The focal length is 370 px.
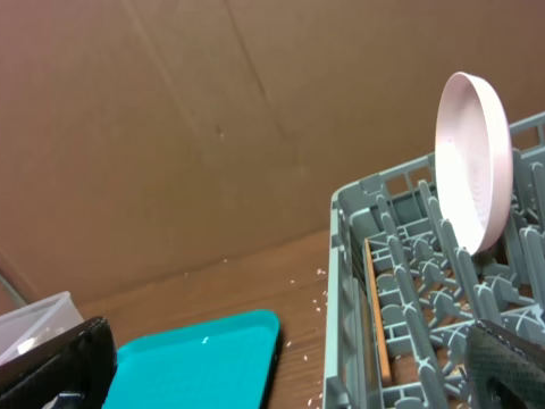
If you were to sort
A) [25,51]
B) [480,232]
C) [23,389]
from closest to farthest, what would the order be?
[23,389]
[480,232]
[25,51]

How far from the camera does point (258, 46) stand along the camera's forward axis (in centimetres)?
55.5

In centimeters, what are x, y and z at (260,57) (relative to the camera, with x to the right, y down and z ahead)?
(-1.7, -22.4, 56.1)

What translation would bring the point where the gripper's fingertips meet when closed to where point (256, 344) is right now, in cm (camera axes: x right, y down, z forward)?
(-2.4, 13.7, 35.8)

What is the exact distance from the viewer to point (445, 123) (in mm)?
410

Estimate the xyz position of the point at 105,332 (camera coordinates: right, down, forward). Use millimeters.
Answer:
(-42, 32, 93)

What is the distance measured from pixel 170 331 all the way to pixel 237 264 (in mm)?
187

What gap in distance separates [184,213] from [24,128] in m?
0.35

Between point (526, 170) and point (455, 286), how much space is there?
0.16 metres

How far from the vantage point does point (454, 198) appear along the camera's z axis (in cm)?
40.1

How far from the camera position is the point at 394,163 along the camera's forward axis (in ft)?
1.91

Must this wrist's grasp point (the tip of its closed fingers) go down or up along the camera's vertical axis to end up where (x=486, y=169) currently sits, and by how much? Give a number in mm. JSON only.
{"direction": "up", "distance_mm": 67}

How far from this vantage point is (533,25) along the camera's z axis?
46.0 cm

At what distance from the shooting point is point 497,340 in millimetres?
79

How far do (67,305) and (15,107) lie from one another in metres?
0.39

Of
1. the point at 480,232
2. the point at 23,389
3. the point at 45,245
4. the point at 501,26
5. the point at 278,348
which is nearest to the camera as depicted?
the point at 23,389

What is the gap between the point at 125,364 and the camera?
1.814 feet

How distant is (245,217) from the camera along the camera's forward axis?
692mm

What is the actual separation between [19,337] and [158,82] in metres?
0.54

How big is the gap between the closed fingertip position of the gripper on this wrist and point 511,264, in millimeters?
337

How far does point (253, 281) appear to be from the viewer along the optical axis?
608 millimetres

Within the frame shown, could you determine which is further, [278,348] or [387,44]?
[387,44]

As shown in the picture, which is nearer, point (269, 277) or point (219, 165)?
point (269, 277)

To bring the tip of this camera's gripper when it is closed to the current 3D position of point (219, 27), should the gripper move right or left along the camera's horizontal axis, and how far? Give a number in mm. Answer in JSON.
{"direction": "left", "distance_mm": 83}

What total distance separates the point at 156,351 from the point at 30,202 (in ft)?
1.60

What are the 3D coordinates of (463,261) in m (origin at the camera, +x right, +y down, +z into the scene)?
(0.155, 0.046, 0.291)

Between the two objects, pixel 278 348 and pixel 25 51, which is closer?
pixel 278 348
